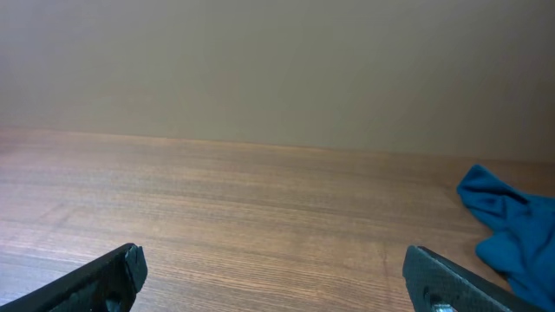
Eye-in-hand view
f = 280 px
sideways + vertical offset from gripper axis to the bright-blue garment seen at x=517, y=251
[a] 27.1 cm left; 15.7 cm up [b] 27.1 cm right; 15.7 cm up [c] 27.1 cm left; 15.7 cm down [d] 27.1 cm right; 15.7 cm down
d
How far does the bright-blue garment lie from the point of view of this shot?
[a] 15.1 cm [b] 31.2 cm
b
